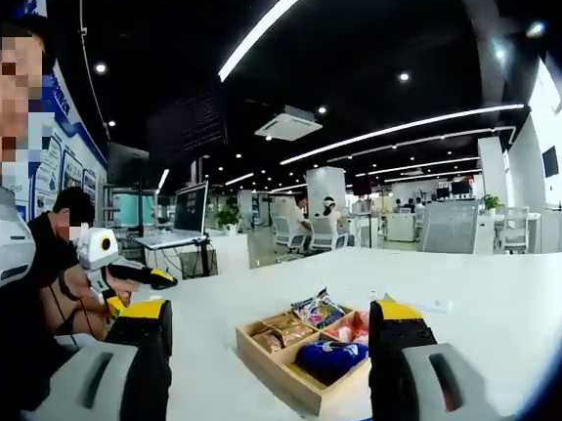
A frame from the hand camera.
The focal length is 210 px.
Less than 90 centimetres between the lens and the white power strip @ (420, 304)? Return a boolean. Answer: true
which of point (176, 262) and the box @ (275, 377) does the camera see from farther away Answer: point (176, 262)
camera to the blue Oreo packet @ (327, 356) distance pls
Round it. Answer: 22 centimetres
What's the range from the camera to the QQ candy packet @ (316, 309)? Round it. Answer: 35 centimetres
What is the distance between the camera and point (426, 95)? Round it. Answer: 253 centimetres
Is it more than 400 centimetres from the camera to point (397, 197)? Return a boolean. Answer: true
